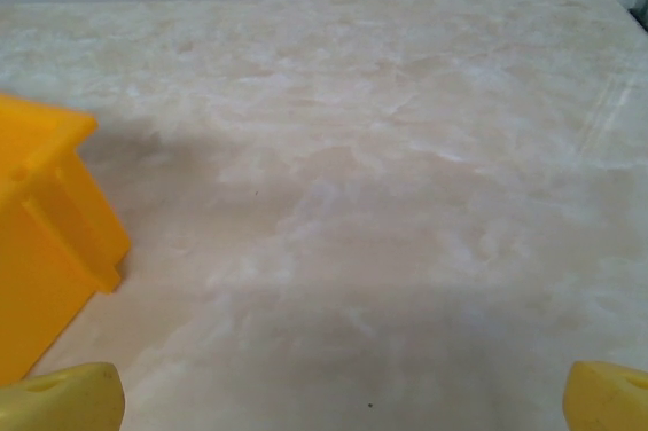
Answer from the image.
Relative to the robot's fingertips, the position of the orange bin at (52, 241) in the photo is higher.
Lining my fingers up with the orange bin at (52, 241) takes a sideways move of 4.3 inches left.
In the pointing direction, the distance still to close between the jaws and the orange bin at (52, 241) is 3.1 inches.
